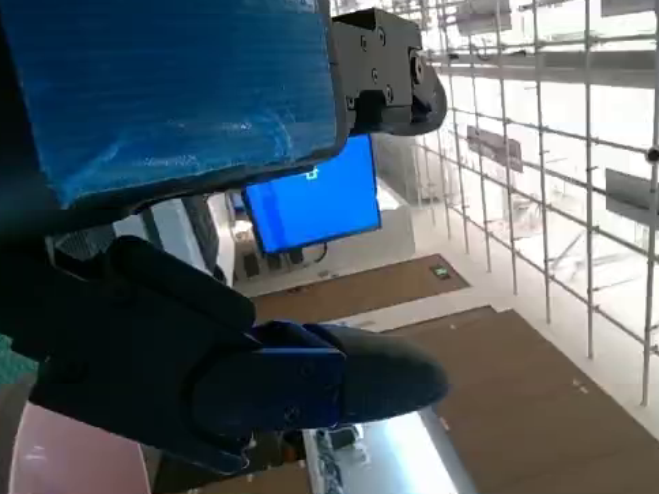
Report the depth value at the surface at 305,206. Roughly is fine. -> Somewhere near 147 cm.
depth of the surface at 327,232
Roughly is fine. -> Around 152 cm.
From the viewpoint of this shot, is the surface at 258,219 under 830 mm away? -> No.
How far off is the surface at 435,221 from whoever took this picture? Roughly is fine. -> Somewhere near 559 cm.
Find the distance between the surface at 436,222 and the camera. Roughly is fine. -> 559 cm from the camera.
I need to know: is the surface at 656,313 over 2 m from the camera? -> Yes.
